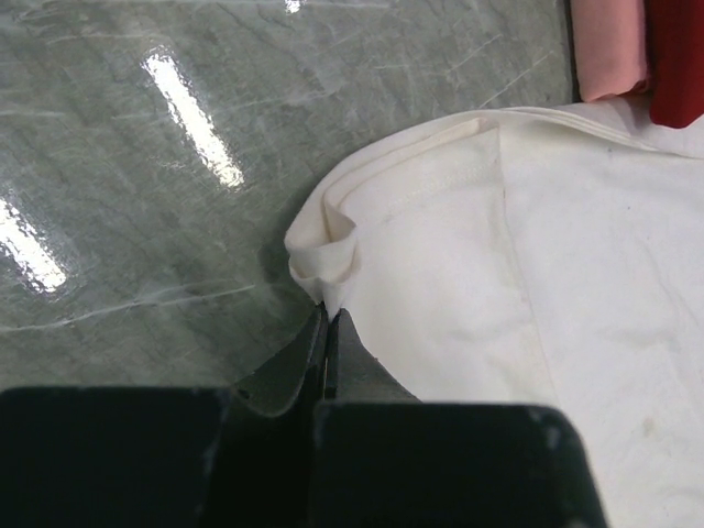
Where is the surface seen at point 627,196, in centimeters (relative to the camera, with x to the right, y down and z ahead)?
(16.6, -4.2, 25.5)

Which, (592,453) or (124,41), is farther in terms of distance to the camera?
(592,453)

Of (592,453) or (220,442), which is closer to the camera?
(220,442)

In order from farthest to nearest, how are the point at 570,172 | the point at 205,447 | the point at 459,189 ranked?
the point at 570,172 > the point at 459,189 > the point at 205,447

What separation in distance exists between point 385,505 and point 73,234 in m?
0.15

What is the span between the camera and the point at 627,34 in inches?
7.84

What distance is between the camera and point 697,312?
311mm

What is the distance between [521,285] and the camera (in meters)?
0.22

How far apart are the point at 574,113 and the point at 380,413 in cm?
23.2

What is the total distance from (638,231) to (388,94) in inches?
7.45

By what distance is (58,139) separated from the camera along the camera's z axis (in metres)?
0.14

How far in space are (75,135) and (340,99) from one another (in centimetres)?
9.8

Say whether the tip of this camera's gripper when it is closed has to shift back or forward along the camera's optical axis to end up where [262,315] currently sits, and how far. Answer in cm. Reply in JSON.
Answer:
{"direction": "forward", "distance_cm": 2.9}

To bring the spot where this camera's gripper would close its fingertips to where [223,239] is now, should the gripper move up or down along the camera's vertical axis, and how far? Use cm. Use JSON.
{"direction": "up", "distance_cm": 2.8}

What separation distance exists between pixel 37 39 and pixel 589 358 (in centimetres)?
30.9

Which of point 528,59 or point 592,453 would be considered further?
point 592,453

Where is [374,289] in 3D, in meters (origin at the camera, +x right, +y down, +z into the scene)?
(0.010, 0.010, 0.183)

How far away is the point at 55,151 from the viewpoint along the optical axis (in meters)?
0.14

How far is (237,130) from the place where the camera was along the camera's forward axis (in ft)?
0.54

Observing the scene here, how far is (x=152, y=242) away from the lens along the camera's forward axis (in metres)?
0.16

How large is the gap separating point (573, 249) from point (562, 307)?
0.111 feet

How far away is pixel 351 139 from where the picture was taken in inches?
7.18

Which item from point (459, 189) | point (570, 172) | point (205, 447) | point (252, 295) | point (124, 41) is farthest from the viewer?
point (570, 172)

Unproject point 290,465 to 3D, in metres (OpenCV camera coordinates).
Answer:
(-0.008, 0.025, 0.055)

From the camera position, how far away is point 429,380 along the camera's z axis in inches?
7.89

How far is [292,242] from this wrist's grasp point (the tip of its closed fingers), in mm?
34

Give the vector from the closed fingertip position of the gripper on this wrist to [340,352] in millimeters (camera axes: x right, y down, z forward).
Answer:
(4, 2, -48)
